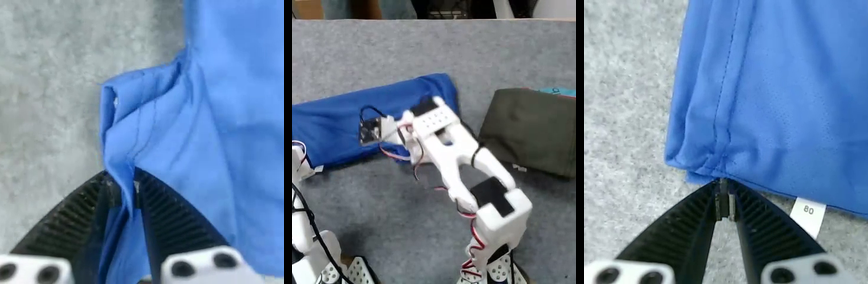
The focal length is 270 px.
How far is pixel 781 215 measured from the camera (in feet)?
0.330

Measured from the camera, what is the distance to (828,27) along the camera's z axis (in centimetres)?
12.1

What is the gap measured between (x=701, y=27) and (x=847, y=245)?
0.424 ft

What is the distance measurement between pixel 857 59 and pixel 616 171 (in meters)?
0.127

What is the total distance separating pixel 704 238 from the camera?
10.2 centimetres

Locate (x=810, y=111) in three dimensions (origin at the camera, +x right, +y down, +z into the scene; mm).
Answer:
(40, -14, 126)

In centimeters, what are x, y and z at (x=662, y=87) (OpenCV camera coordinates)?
(-3.0, -2.6, 13.0)

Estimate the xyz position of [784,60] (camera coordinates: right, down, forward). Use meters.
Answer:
(0.027, -0.038, 0.124)

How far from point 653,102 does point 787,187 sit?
0.076 meters

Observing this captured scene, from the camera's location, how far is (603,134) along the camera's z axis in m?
0.135

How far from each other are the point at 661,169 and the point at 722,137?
0.118 feet

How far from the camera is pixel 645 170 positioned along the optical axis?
13.6 centimetres

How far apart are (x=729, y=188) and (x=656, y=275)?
52 millimetres

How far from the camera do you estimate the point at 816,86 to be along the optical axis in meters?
0.124

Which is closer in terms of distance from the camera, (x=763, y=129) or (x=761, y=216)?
(x=761, y=216)

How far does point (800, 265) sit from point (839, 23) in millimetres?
104

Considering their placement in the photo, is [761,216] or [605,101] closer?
[761,216]

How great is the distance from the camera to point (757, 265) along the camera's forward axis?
3.15 inches

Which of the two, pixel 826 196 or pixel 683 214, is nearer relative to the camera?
pixel 683 214

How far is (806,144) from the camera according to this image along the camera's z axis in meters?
0.128

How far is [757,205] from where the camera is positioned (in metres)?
0.107
